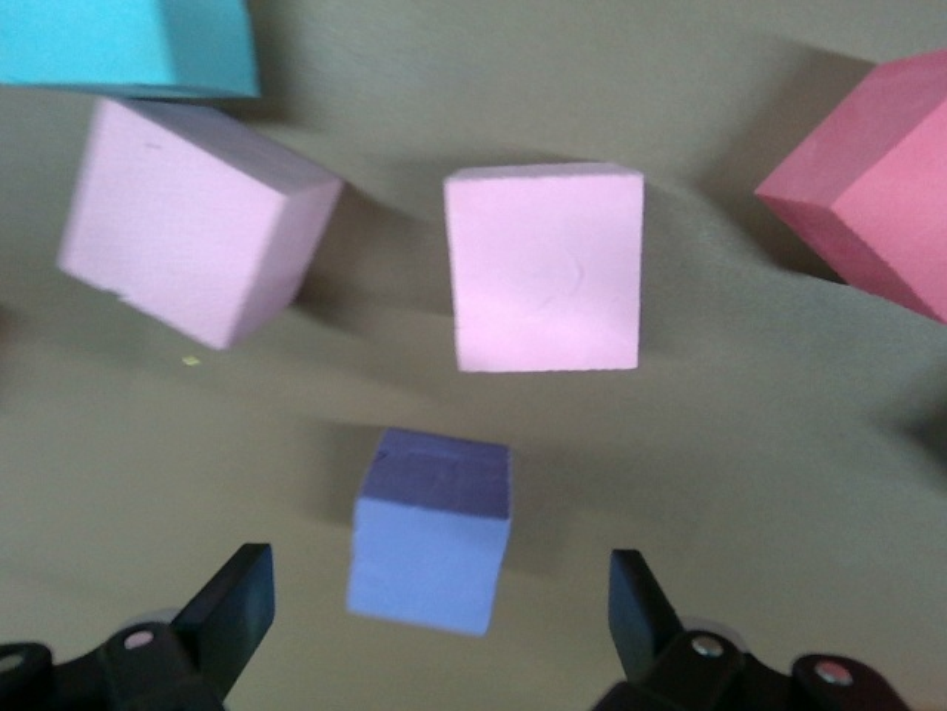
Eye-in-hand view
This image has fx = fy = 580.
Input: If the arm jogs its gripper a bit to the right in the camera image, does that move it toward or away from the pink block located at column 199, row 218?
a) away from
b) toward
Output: a)
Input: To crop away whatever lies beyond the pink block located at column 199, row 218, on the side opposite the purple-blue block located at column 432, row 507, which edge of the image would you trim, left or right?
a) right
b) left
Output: b)
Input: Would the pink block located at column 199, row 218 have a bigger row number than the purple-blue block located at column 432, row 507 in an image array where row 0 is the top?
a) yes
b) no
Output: b)
